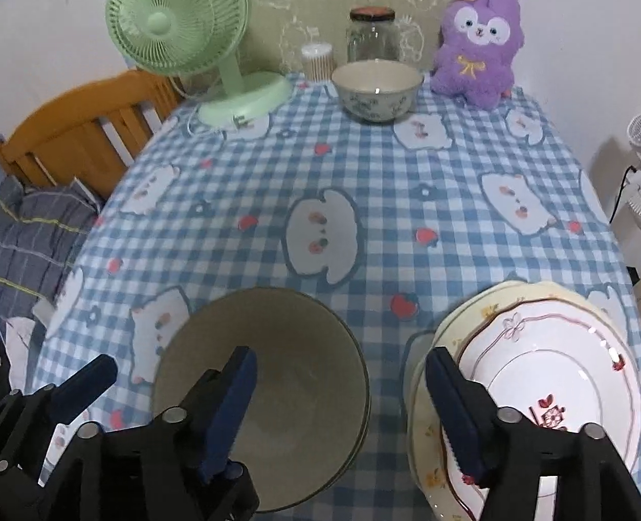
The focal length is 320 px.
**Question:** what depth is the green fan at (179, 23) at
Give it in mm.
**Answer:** 277 millimeters.

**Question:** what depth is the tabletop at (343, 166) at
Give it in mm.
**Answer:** 365 millimeters.

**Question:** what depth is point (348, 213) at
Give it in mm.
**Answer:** 323 millimeters.

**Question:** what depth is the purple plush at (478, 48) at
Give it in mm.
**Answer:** 353 millimeters.

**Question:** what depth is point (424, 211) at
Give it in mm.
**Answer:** 313 millimeters.

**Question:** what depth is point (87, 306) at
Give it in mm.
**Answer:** 302 millimeters.

